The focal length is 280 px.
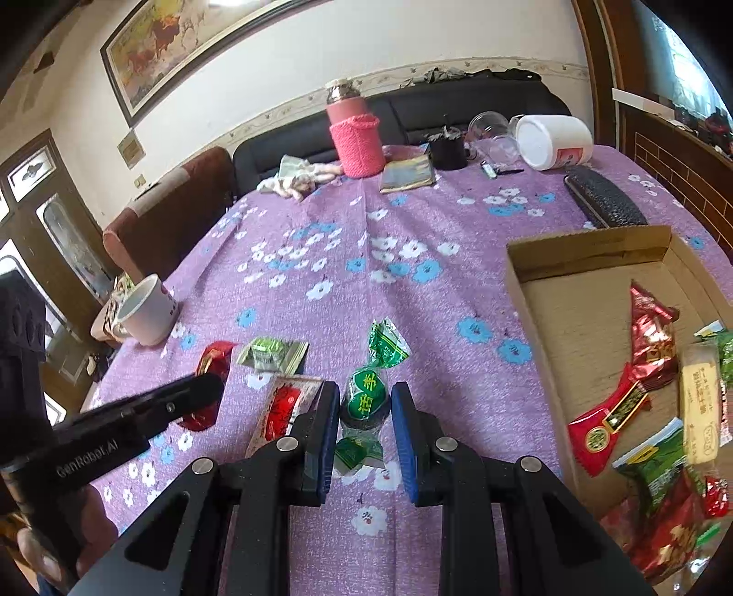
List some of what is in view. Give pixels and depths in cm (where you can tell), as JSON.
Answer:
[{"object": "green twist-wrapped candy", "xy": [367, 397], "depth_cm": 11.5}, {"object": "red-and-white packet", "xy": [282, 408], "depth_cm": 17.9}, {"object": "framed painting", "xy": [183, 46]}, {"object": "dark sofa", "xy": [458, 110], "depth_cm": 100.8}]

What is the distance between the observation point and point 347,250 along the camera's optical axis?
0.295 m

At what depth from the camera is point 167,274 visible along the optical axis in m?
1.157

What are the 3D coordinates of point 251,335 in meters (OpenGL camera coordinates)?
(-0.108, -0.019, -0.259)

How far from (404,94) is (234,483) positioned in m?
1.526

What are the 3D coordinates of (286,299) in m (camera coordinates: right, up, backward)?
(-0.077, 0.017, -0.277)

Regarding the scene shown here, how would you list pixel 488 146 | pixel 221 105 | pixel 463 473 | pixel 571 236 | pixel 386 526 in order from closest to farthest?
pixel 463 473
pixel 386 526
pixel 571 236
pixel 488 146
pixel 221 105

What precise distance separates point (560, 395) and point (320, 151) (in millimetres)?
1501

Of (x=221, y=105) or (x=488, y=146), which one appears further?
(x=221, y=105)

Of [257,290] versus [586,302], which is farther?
[257,290]

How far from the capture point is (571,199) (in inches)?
9.96

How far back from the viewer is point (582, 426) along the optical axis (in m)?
0.108

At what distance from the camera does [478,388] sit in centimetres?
15.7

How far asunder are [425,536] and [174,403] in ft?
0.486

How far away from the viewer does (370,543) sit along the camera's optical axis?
11.5 cm

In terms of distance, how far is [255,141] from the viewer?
4.403ft

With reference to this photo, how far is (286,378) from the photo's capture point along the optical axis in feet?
0.658

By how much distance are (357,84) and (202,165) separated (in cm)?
100.0
